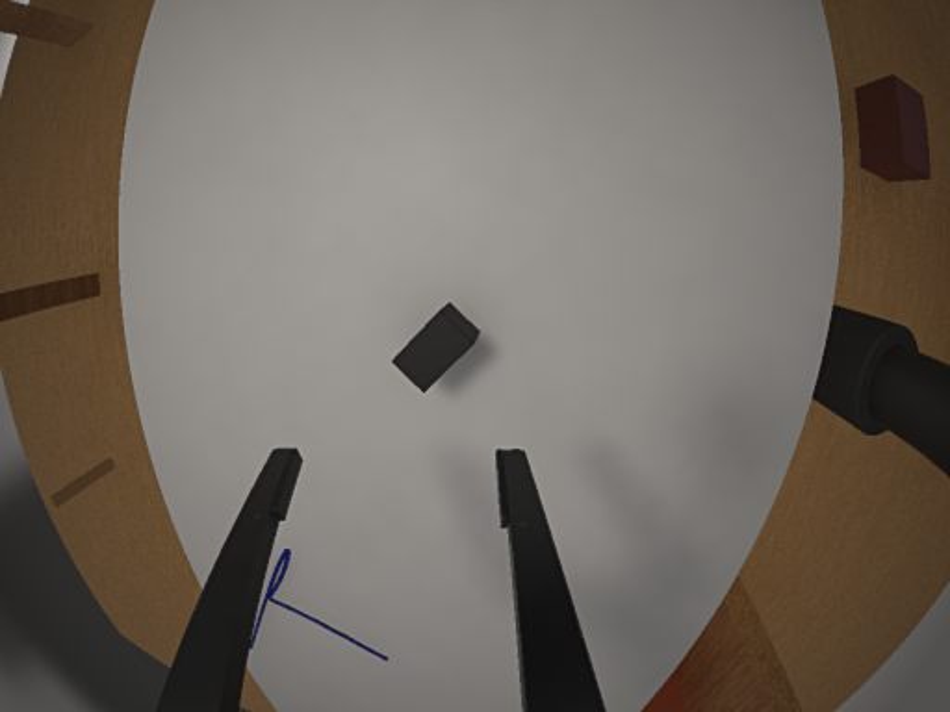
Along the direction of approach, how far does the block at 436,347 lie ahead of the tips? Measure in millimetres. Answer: About 80 mm, forward only.
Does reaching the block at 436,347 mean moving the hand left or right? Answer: Going by the photo, right.
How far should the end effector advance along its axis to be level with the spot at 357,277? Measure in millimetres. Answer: About 128 mm, forward only.
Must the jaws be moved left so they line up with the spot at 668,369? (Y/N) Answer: N
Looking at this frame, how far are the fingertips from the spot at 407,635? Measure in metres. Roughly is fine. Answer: About 0.30 m.
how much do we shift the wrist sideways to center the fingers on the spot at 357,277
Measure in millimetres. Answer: 39 mm left to line up with the spot at 357,277.
